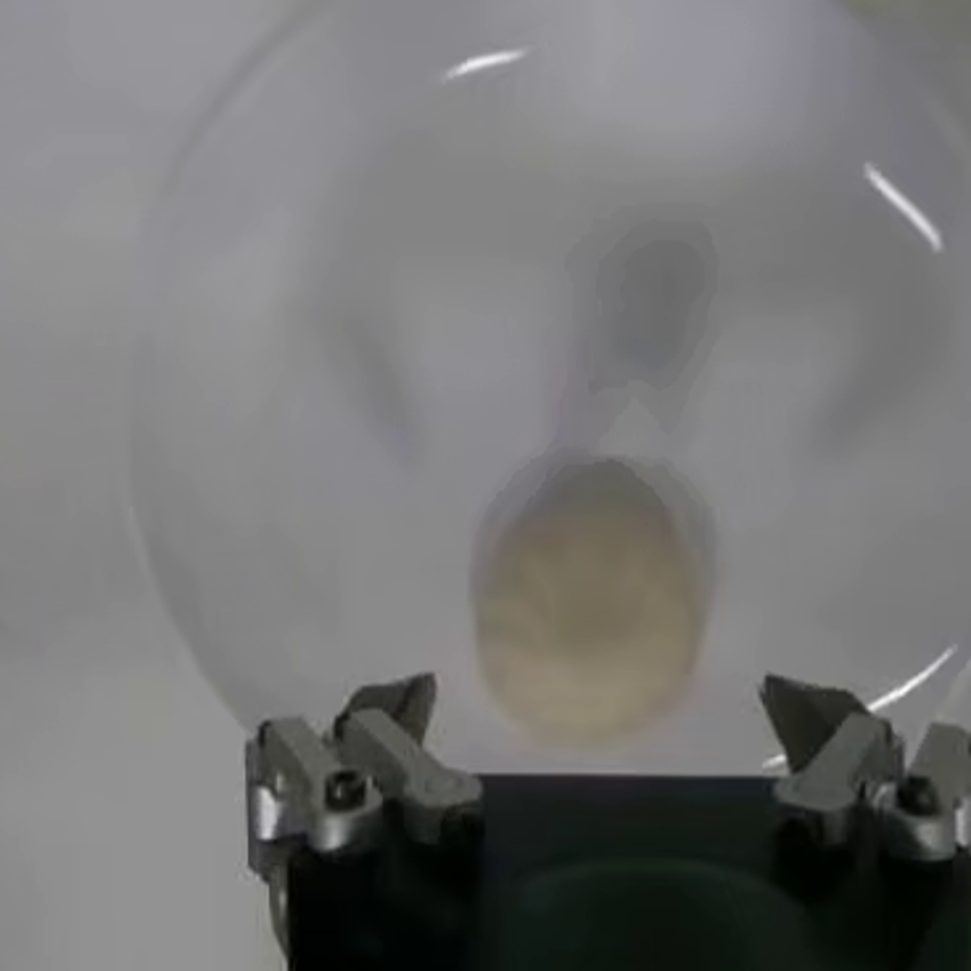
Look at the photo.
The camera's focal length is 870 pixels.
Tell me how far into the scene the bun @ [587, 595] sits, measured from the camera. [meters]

about 0.313 m

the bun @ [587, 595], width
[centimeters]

about 9.0 cm

